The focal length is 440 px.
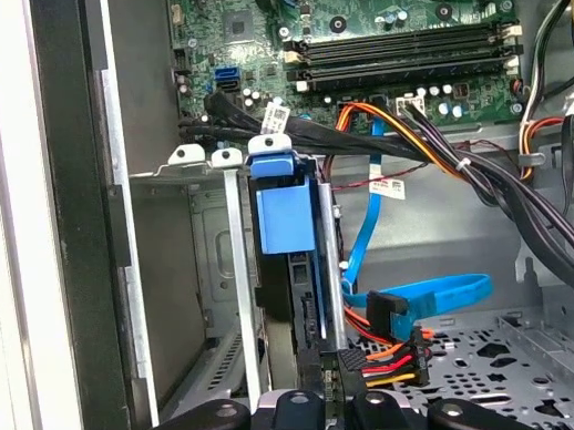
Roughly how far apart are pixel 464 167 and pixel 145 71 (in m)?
0.19

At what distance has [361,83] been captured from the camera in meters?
0.30

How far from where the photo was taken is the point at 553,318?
303mm

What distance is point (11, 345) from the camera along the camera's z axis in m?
0.36

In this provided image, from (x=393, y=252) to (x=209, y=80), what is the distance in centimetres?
18.6

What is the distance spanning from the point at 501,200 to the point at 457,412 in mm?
170

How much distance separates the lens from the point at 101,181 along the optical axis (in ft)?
0.55

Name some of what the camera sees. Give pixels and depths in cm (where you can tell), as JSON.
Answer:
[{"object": "disk", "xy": [282, 213], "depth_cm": 17.8}, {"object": "blue data cable", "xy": [437, 294]}]

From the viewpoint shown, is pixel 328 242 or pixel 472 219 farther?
pixel 472 219

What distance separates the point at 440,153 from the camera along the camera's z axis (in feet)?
0.83

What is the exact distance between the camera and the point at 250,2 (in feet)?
1.02

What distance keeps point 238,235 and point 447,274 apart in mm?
206

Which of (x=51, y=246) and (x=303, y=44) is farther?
(x=51, y=246)

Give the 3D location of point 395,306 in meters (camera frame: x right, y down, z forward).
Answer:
(0.047, 0.040, 0.192)

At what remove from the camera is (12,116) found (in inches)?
13.83

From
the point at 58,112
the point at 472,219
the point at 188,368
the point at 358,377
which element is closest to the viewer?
the point at 358,377

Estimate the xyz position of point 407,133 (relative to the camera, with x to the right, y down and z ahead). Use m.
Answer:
(0.071, -0.048, 0.258)

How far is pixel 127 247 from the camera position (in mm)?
173
